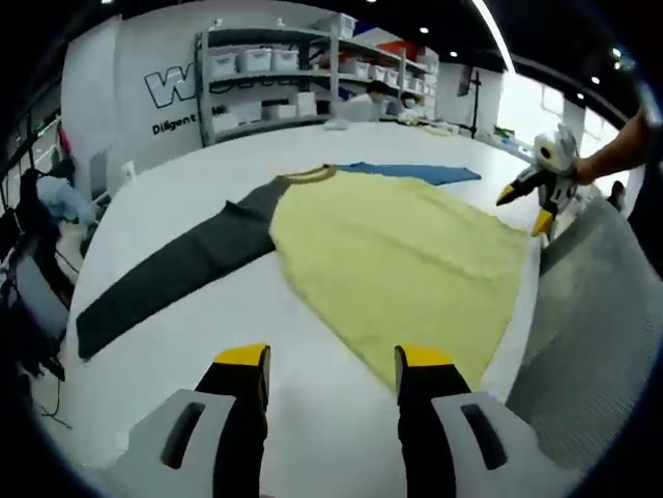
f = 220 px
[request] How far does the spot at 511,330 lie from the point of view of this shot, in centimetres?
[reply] That's 16.1 centimetres.
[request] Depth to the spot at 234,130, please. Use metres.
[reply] Somewhere near 1.706 metres.
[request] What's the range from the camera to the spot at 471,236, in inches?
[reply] I'd say 11.3 inches.
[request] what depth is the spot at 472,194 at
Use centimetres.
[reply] Looks like 42.2 centimetres.
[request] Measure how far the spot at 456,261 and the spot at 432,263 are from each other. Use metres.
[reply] approx 0.035 metres
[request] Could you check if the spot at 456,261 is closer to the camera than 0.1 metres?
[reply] no
